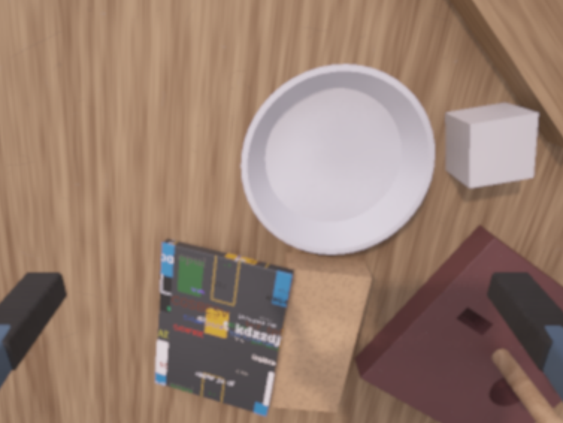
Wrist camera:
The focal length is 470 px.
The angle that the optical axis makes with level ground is 68°.
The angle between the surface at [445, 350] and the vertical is 90°.
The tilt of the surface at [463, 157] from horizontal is 88°.
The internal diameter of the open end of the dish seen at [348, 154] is 0.107 m.
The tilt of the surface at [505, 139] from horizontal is 0°.
